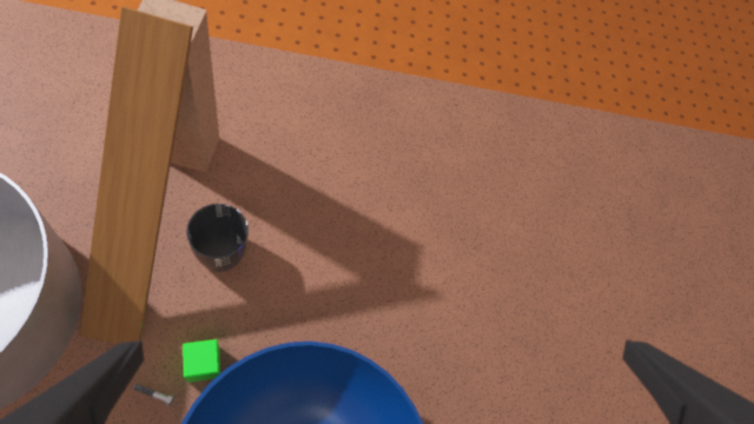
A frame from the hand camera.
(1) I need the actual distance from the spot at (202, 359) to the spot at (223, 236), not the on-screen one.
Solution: approx. 4.4 in
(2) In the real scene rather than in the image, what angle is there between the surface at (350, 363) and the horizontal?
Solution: approx. 69°
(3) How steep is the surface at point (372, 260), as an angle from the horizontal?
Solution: approx. 0°
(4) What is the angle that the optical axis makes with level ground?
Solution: approx. 62°
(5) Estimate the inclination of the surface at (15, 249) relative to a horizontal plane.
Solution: approx. 0°
